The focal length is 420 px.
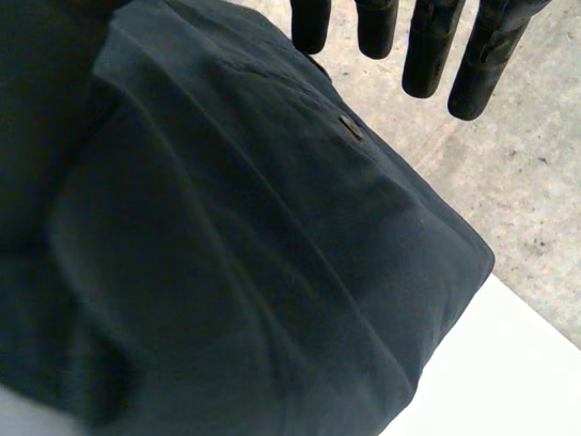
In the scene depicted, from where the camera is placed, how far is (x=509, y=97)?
0.611 metres

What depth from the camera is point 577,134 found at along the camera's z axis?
1.858 ft

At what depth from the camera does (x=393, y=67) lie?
70.5cm

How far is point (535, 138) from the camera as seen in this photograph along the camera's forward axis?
0.593m

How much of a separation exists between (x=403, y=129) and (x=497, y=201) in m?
0.186

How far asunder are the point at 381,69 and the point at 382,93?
4.1 cm

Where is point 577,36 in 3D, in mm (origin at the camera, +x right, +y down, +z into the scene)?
(394, -249, 569)

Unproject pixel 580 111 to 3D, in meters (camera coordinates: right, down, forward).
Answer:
(0.395, -0.145, 0.566)

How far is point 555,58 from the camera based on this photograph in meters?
0.582

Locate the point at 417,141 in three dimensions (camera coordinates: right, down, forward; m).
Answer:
(0.205, -0.124, 0.681)

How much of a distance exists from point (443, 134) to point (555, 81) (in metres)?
0.163

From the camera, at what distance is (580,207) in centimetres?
56.3

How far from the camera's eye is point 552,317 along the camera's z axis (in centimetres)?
57.5

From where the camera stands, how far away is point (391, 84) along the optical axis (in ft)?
2.316

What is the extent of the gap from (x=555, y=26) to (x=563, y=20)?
0.010 metres

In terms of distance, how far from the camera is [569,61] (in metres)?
0.573
